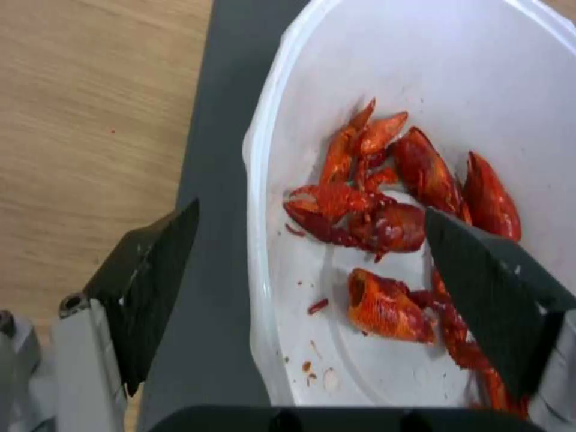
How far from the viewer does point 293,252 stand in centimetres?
20.4

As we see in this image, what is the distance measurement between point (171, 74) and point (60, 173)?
0.089m

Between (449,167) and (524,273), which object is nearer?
(524,273)

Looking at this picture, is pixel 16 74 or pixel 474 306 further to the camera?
pixel 16 74

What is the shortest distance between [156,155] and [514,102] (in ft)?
0.803

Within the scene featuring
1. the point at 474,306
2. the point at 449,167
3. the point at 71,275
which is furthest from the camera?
the point at 449,167

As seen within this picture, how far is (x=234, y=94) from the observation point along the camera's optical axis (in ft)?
0.739

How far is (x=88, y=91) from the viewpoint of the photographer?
197 millimetres

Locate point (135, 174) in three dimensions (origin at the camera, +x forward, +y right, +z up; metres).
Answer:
(0.190, -0.100, 0.022)

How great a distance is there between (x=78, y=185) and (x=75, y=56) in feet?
0.247

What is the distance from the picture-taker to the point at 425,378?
209 millimetres

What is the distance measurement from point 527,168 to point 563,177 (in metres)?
0.020

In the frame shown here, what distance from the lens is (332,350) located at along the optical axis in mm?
198

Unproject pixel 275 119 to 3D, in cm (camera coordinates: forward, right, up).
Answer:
(14.7, -0.6, 3.8)

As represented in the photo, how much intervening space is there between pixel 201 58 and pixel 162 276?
0.564 ft

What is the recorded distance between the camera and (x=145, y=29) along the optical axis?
221 millimetres

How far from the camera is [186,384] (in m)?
0.165

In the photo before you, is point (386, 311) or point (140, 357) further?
point (386, 311)

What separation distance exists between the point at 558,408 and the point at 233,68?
0.232 m

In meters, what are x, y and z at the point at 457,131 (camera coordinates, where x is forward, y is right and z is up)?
(0.219, 0.128, 0.050)

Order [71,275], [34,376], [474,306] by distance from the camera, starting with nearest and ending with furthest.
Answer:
[34,376] → [474,306] → [71,275]

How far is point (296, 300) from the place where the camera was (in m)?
0.197

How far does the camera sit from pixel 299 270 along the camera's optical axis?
0.203m
